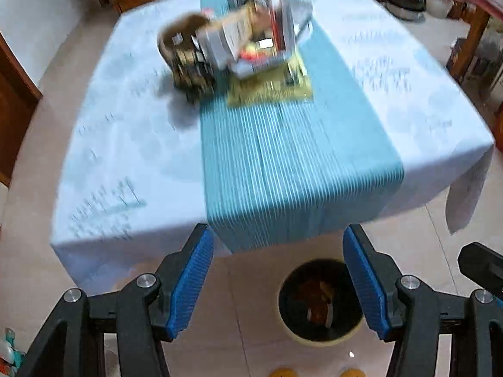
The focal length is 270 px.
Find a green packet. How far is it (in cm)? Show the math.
Pixel: (281, 83)
Endpoints: (227, 102), (306, 72)
Size in the image = √((306 − 227)² + (102 − 72)²) = 85 px
True size ≈ 11.5 cm
Distance from the camera = focal length × true size ÷ size in the image = 270 × 11.5 ÷ 85 = 36.5 cm
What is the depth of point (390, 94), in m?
0.340
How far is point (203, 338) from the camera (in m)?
0.713
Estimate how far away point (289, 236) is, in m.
0.341
